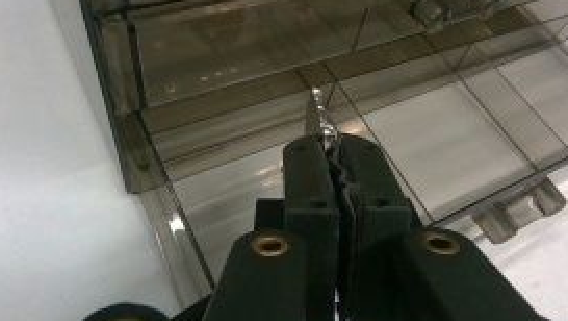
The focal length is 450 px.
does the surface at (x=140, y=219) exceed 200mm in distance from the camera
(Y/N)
N

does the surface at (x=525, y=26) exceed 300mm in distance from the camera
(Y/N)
N

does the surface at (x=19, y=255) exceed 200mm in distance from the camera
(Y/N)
N

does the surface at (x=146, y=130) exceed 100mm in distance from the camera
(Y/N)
Y

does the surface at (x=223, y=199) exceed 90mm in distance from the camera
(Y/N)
Y

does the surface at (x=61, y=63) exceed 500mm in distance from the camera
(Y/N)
N

